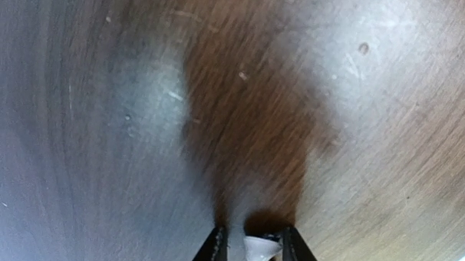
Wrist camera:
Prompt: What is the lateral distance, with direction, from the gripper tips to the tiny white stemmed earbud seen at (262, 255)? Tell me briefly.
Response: 0.003 m right.

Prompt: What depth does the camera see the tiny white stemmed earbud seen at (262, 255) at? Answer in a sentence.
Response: It's about 0.090 m away.

